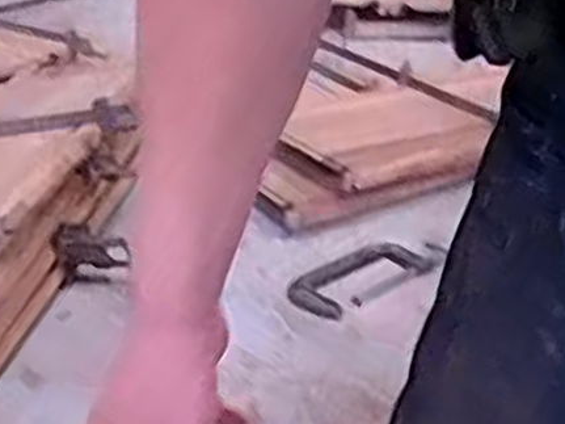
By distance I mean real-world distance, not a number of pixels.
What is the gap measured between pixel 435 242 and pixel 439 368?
3.690 feet

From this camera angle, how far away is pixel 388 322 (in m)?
1.422

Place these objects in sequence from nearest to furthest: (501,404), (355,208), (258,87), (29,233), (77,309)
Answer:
(258,87) → (501,404) → (29,233) → (77,309) → (355,208)

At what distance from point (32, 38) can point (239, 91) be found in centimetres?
205.5

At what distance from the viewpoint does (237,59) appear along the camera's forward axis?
1.386 feet

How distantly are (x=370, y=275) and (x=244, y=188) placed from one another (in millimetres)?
1061

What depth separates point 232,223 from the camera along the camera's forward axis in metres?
0.480

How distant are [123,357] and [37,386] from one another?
0.901 m

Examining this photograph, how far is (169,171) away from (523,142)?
0.197m

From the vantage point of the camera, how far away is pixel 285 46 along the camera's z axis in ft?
1.418

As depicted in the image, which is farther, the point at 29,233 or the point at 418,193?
the point at 418,193

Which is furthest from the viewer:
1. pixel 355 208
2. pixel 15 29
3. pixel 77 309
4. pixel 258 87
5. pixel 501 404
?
pixel 15 29

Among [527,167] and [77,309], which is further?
[77,309]

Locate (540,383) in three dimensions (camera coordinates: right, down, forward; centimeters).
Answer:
(13.7, 9.1, 49.7)

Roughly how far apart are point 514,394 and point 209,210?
0.189 metres

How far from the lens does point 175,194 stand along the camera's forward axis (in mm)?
437

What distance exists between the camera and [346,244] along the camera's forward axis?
1592mm

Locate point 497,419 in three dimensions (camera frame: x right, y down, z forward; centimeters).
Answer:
(11.4, 10.9, 49.7)

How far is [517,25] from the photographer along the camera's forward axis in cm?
50.7

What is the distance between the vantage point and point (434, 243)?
5.340ft

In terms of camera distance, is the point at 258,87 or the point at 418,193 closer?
the point at 258,87

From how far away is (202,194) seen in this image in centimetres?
45.1

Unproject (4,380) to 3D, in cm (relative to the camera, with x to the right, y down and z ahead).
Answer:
(-37.4, 22.6, 130.9)
